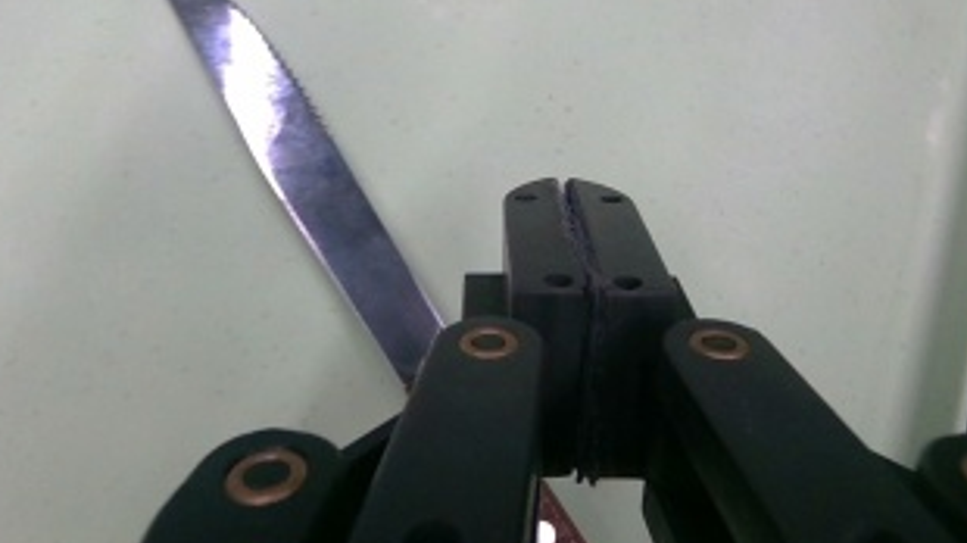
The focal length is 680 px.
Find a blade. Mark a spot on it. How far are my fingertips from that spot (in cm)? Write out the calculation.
Where the fingertips would meet: at (575, 277), depth ≈ 11.2 cm
Blade: at (301, 163), depth ≈ 14.3 cm
Ahead = object depth - fingertip depth = 14.3 - 11.2 = 3.1 cm
Right of the fingertips ≈ -5.5 cm
Down from the fingertips ≈ -2.3 cm
Total distance = sqrt(ahead^2 + right^2 + down^2) = sqrt(3.1^2 + (-5.5)^2 + (-2.3)^2) = 6.7 cm
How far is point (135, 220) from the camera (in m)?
0.13
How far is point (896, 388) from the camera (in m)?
0.16
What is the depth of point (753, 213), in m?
0.16
